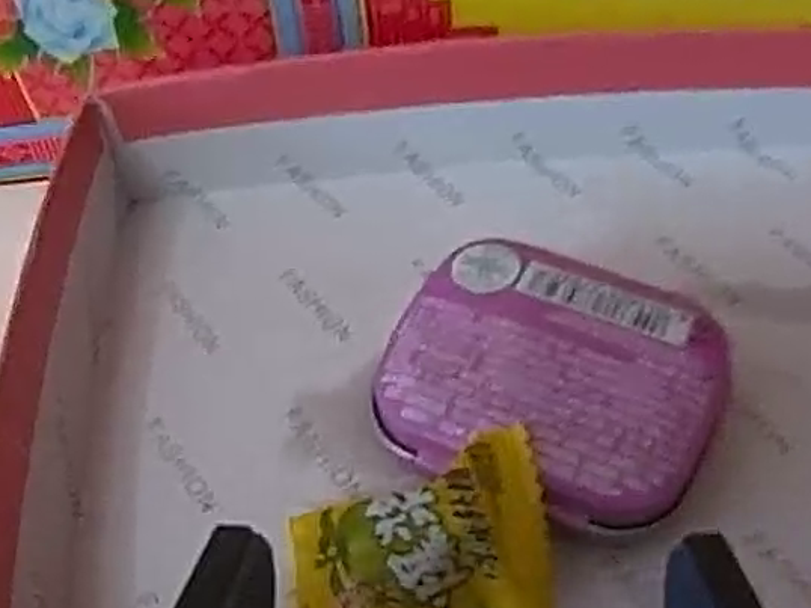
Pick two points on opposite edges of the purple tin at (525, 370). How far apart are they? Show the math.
Real size ≈ 5.7 cm
Edges: (399, 318), (710, 446)
Apparent size = √((710 - 399)² + (446 - 318)²) = 336 px
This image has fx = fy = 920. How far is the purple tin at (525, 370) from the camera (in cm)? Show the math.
Depth = focal length × real size / apparent size = 920 × 5.7 / 336 = 15.6 cm
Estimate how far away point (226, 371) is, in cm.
17.5
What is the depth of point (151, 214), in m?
0.200
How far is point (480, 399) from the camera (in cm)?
15.0
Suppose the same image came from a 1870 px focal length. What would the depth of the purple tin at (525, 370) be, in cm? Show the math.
Depth = focal length × real size / apparent size = 1870 × 5.7 / 336 = 31.7 cm
